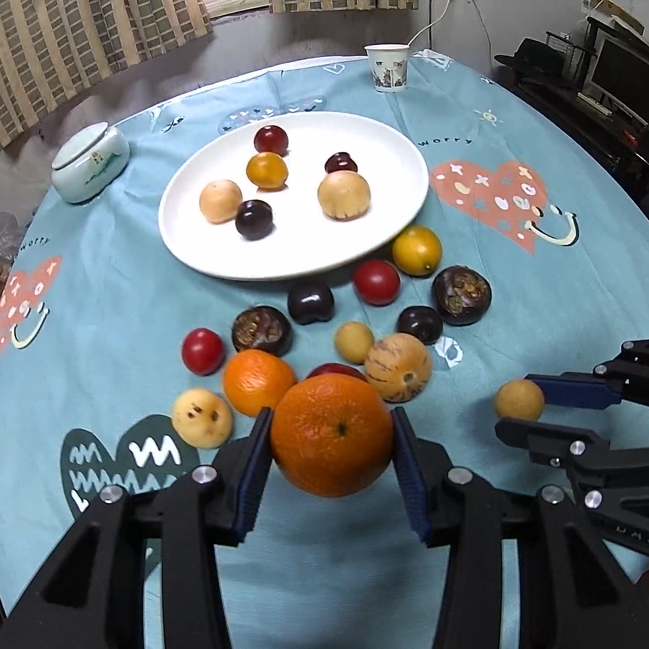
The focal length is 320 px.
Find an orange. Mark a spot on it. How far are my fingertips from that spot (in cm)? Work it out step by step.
Where the fingertips would meet: at (330, 416), depth ~ 13.1 cm
Orange: at (332, 424), depth ~ 9.5 cm
Forward = object depth - fingertip depth = 9.5 - 13.1 = -3.6 cm
Right of the fingertips ~ 0.1 cm
Down from the fingertips ~ -0.7 cm
Distance = sqrt(forward**2 + right**2 + down**2) = sqrt((-3.6)**2 + 0.1**2 + (-0.7)**2) = 3.7 cm
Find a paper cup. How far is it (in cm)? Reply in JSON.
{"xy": [387, 60], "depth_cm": 35.6}
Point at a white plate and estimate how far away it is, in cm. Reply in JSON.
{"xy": [309, 242], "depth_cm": 25.6}
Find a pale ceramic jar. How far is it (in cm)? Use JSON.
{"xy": [96, 154], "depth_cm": 30.5}
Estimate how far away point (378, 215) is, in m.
0.26
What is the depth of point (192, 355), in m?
0.20
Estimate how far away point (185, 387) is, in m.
0.21
